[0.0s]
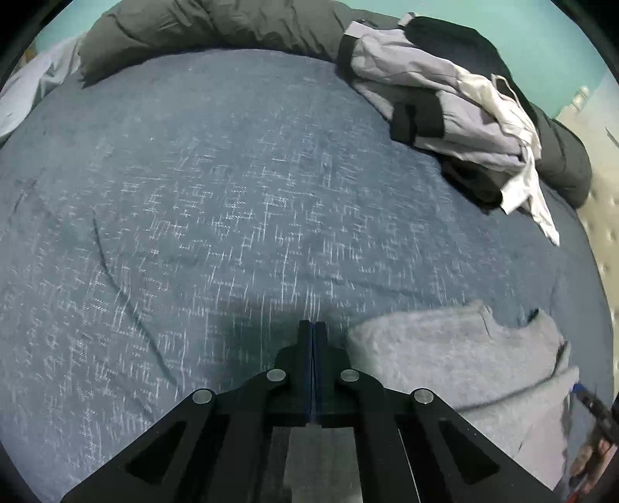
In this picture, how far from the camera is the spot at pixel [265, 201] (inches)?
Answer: 7.4 in
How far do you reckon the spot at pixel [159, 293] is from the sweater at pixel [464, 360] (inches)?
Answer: 9.2 in
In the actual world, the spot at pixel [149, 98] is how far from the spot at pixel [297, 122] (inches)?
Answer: 8.9 in
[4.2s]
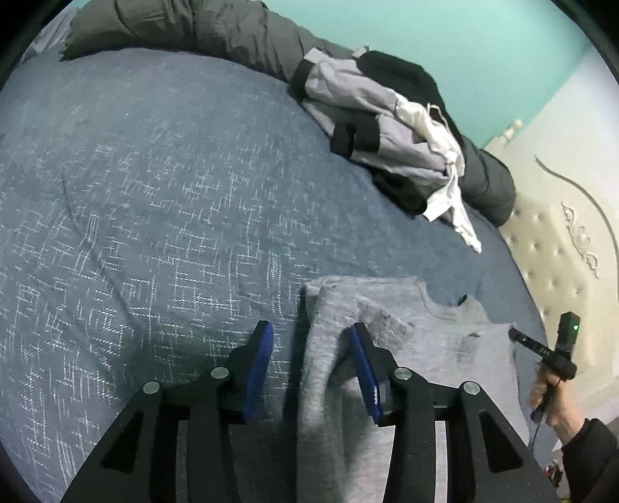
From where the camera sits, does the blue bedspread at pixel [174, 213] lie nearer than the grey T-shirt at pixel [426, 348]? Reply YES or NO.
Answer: YES
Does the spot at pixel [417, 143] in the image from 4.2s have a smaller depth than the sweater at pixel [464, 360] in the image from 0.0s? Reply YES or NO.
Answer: NO
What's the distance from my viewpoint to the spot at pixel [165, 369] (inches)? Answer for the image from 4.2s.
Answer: 3.9 in
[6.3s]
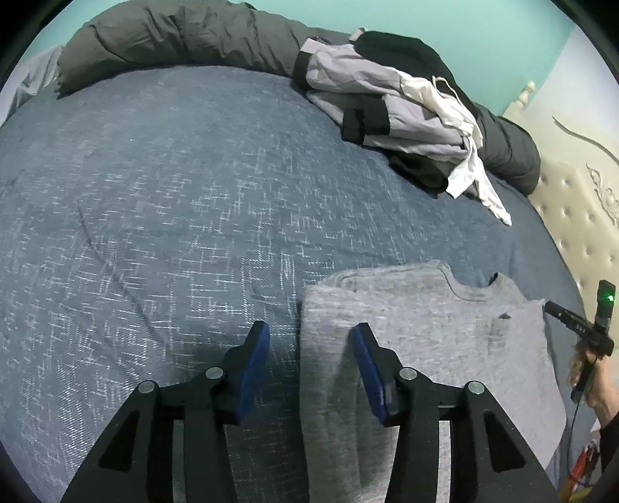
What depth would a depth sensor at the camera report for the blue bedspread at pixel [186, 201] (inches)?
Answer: 7.0 in
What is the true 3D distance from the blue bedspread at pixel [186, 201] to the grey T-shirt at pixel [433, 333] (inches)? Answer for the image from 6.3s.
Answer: 9.3 in
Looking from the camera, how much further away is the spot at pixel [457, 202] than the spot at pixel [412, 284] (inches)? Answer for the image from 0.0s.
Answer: 3.0 in
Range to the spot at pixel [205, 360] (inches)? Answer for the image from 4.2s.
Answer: 4.5 in
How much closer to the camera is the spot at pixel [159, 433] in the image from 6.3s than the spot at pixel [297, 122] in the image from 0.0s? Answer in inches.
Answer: 7.9 in
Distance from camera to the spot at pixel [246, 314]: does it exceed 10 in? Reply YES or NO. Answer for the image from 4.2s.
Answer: NO
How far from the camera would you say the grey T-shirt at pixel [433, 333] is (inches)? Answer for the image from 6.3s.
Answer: 7.0 in
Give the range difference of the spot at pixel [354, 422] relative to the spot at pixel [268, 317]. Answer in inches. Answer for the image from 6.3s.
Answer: -1.7 in
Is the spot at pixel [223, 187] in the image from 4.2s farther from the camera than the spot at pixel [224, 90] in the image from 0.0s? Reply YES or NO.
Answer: NO
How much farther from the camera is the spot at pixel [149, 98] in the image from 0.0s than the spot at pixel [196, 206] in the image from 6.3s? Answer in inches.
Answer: 1.7 in
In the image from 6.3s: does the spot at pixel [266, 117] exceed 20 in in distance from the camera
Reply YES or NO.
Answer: NO
